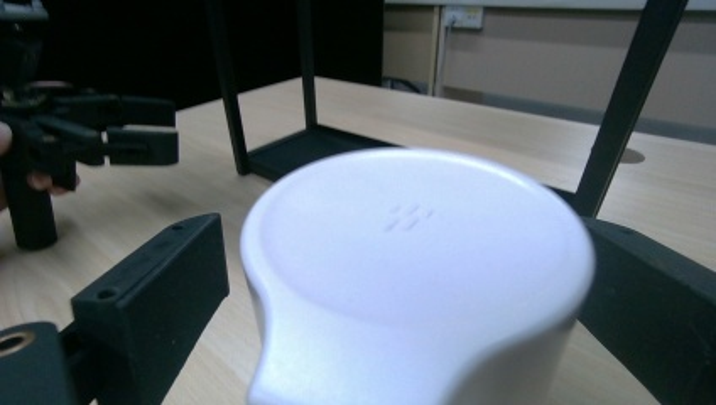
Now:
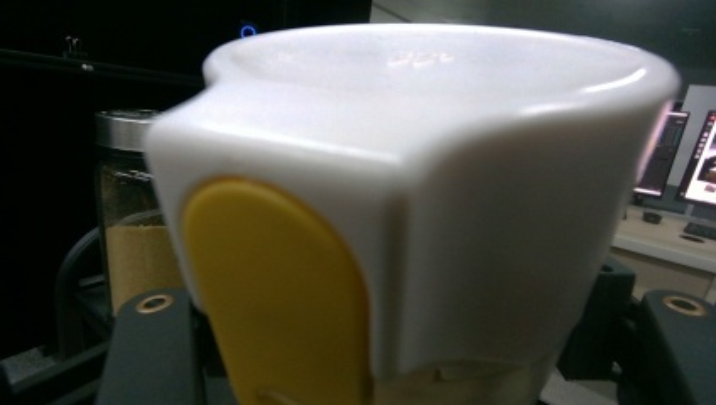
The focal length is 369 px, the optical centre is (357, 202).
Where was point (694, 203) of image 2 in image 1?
out of view
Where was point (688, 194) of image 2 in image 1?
out of view
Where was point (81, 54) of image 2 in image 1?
out of view
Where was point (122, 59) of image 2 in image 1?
out of view
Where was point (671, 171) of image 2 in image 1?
out of view
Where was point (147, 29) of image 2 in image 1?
out of view
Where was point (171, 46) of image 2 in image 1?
out of view
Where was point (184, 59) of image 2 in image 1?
out of view
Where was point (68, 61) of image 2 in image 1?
out of view
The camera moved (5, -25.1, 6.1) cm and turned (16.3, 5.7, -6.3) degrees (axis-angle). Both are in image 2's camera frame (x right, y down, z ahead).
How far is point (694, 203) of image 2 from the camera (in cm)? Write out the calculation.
Same point in image 1: out of view, so can't triangulate
Depth by eye ≈ 133.6 cm
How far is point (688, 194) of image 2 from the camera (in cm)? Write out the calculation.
Same point in image 1: out of view, so can't triangulate
Depth by eye ≈ 134.0 cm
